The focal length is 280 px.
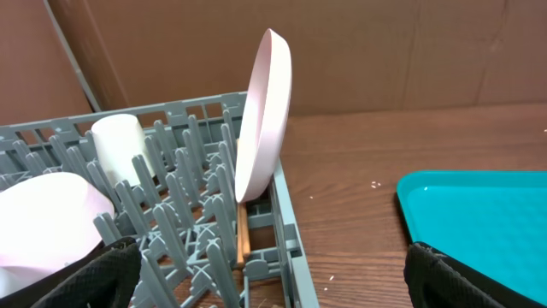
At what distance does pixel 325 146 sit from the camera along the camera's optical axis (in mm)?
492

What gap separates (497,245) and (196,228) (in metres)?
0.316

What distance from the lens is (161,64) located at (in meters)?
0.621

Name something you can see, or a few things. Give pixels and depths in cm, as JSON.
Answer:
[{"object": "plate", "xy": [266, 111], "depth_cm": 21.9}]

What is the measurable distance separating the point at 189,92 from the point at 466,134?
56.7 centimetres

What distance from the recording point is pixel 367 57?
540 mm

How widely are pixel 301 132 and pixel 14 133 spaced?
484 millimetres

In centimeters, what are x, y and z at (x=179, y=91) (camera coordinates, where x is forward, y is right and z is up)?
(64.8, -22.2, 14.9)

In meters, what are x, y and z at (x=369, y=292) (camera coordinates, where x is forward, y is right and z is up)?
(0.252, 0.087, -0.125)

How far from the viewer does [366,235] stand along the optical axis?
0.310 metres

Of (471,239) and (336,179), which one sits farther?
(336,179)

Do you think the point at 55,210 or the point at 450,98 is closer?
the point at 55,210

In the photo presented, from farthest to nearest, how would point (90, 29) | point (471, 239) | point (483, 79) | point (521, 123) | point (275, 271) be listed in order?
point (90, 29) > point (483, 79) > point (521, 123) > point (471, 239) > point (275, 271)

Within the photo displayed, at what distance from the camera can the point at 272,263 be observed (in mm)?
263

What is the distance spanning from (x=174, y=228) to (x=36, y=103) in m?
0.578

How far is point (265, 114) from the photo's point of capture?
21.8cm

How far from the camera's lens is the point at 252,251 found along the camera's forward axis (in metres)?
0.277

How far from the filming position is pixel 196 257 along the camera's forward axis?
0.928ft
